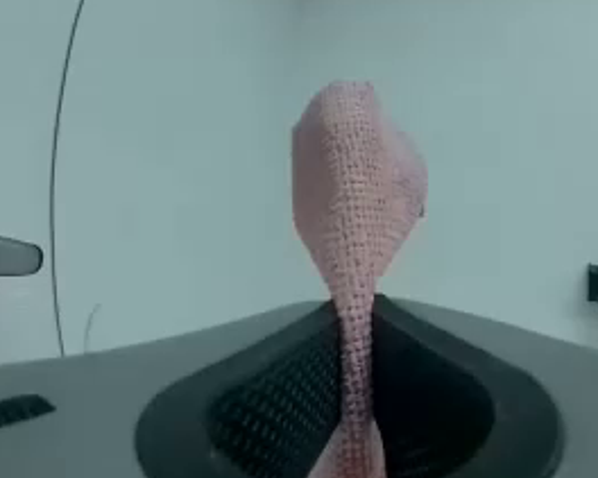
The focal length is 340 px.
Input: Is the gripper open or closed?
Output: The gripper is closed, with its jaws pinched together.
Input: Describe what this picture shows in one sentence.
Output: A dark gripper pinches a piece of pink woven cloth in front of a plain, pale blue-green background, with a thin dark line curving down the left side.
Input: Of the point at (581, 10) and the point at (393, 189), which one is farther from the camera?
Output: point at (581, 10)
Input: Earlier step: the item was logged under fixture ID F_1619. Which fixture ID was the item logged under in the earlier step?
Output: The item was logged under fixture ID F_1619.
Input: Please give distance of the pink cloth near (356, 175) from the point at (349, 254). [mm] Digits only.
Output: 25
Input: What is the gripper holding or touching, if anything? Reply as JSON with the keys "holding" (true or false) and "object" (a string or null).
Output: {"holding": true, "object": "pink woven cloth"}
